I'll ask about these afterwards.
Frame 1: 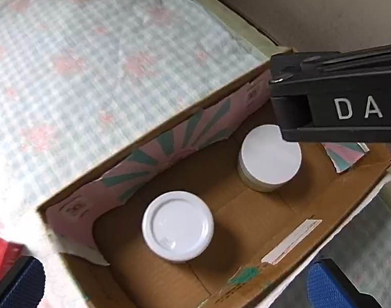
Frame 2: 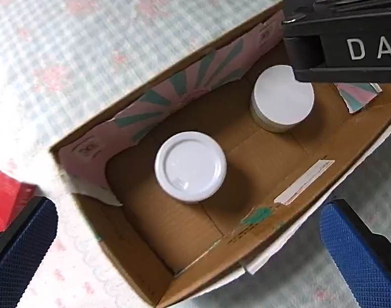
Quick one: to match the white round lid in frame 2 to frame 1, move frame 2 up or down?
down
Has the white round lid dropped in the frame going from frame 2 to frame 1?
yes
